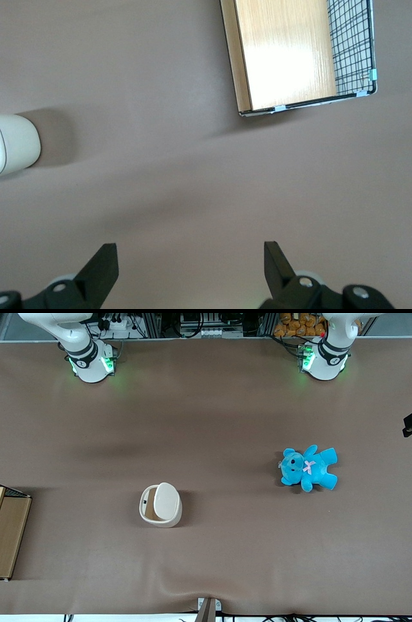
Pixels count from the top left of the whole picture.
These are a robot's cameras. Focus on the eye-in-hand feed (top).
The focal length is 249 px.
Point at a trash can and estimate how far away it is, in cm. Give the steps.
Pixel: (19, 142)
Opposite edges: (20, 116), (20, 170)
Apparent size = 170 - 116 = 54 px
True size ~ 11.9 cm
Distance = focal length * true size / apparent size = 249 * 11.9 / 54 = 54.9 cm
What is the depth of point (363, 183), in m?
0.643
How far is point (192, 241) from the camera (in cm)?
64.1
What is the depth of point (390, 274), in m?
0.683
